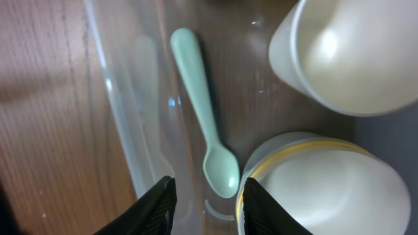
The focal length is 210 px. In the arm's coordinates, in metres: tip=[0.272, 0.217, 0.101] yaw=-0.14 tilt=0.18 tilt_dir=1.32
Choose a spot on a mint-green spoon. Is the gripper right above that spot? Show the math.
Mint-green spoon: pixel (203, 112)
Spot straight below the gripper: (205, 126)
Gap right in the picture ~ -0.002 m
Gap up in the picture ~ 0.013 m
Picture right, in the arm's axes = (cos(yaw), sin(yaw)) = (cos(-0.14), sin(-0.14)) = (0.990, -0.140)
Picture up, in the arm's axes = (-sin(yaw), cos(yaw)) = (0.140, 0.990)
Move = gap right * picture right + gap up * picture up = -0.002 * (0.990, -0.140) + 0.013 * (0.140, 0.990) = (0.000, 0.013) m
New position = tip + move = (0.272, 0.217) + (0.000, 0.013) = (0.272, 0.230) m
Distance to move = sqrt(0.000**2 + 0.013**2) = 0.013 m
Lined up (within 0.02 m)? 0.013 < 0.02, so yes
